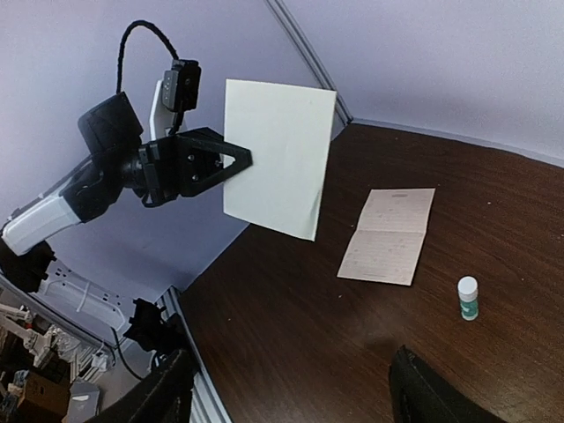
I'd like the distance from the camera to the surface at (408, 155). Use centimeters. Format: JSON -> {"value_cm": 62.2}
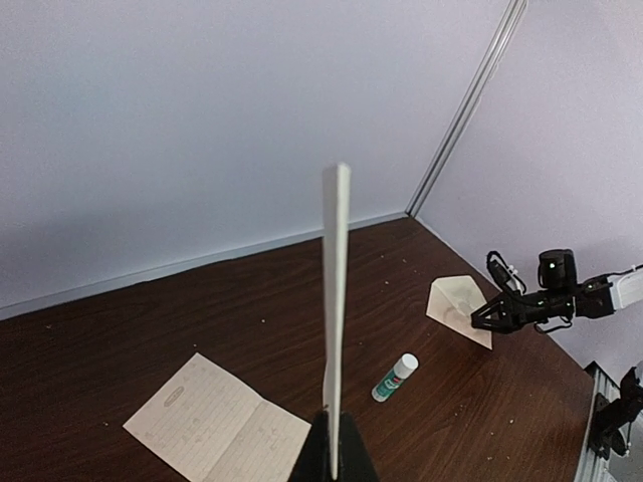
I'd like the distance from the camera to the surface at (455, 71). Use centimeters. Format: JSON -> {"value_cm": 70.2}
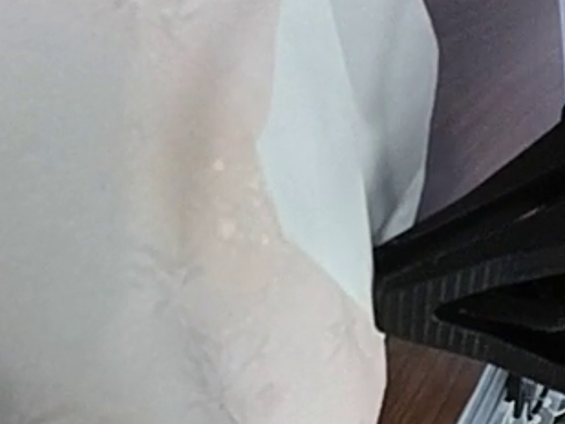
I'd like the distance from the camera to the surface at (75, 46). Use centimeters. Format: JSON -> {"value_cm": 8.4}
